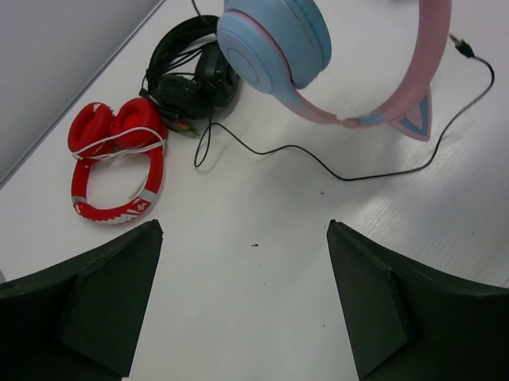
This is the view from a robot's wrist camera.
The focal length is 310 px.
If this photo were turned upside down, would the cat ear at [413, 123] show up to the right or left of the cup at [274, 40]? left
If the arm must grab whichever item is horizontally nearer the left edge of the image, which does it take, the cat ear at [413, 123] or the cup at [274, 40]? the cup
